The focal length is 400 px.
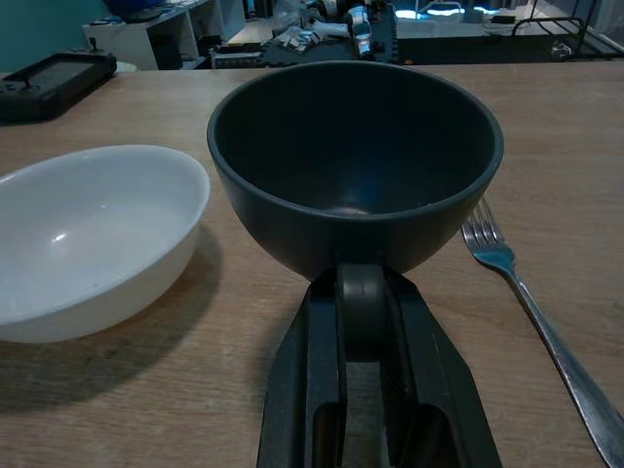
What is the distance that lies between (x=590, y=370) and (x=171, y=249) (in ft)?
0.588

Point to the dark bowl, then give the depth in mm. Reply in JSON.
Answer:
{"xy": [350, 166], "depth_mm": 167}

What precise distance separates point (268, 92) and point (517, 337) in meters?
0.147

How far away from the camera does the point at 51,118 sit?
1.435 feet

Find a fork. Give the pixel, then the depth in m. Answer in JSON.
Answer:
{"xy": [525, 293], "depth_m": 0.190}

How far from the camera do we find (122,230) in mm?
243

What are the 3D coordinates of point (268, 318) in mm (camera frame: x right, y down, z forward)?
(-20, 44, 192)

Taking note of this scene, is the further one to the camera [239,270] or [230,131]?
[239,270]

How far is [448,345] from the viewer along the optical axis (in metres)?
0.081

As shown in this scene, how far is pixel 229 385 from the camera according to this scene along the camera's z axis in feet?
0.542

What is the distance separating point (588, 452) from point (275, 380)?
0.131 meters

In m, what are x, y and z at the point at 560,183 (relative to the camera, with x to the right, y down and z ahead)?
(0.168, -0.030, 0.266)

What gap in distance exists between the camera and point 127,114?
1.416 ft

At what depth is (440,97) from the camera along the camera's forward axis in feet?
0.455

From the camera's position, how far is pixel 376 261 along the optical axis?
0.101 m

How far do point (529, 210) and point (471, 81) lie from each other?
0.244 m

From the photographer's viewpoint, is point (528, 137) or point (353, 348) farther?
point (528, 137)

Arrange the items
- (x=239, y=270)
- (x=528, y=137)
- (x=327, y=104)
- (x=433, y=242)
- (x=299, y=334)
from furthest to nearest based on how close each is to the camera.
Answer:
(x=528, y=137) > (x=239, y=270) > (x=327, y=104) > (x=433, y=242) > (x=299, y=334)

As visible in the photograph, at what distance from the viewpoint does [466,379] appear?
72mm
